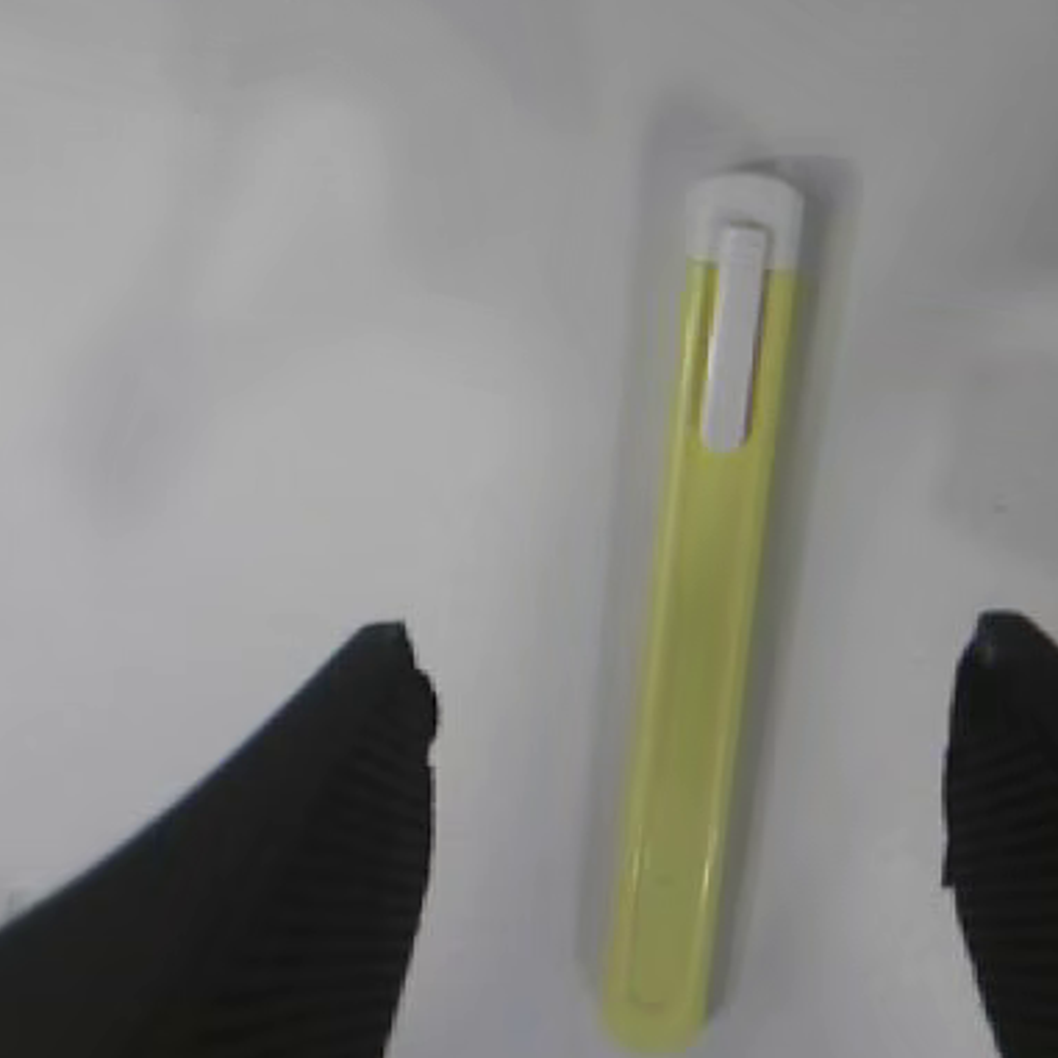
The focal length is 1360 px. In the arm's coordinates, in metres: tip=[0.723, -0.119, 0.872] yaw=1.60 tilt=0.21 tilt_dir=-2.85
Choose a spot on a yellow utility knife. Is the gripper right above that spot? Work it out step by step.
Yellow utility knife: at (712, 648)
Where the gripper would land: (696, 460)
Gap right in the image ≈ 0.002 m
Gap up in the image ≈ -0.027 m
Image right, in the arm's axes = (cos(yaw), sin(yaw)) = (cos(1.60), sin(1.60)) = (-0.029, 1.000)
Image up, in the arm's axes = (-sin(yaw), cos(yaw)) = (-1.000, -0.029)
Move = gap right * image right + gap up * image up = 0.002 * (-0.029, 1.000) + (-0.027) * (-1.000, -0.029) = (0.027, 0.003) m
Goal = tip + move = (0.723, -0.119) + (0.027, 0.003) = (0.750, -0.116) m
Distance to move = sqrt(0.027^2 + 0.003^2) = 0.027 m
Lined up (within 0.02 m)? 0.027 >= 0.02, so no
